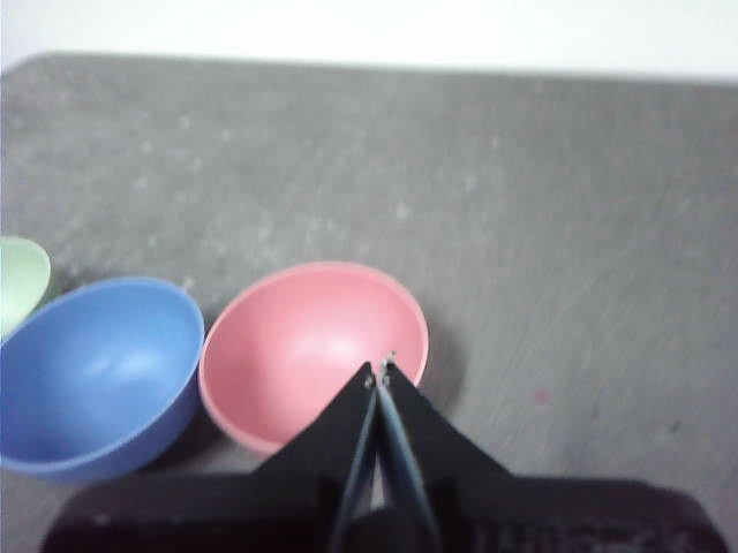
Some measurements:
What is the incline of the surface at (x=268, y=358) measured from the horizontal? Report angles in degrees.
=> around 52 degrees
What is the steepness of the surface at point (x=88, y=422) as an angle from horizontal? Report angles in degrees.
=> around 28 degrees
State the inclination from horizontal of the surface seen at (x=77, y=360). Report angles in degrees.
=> around 61 degrees
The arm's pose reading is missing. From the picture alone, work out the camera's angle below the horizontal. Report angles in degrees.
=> around 46 degrees
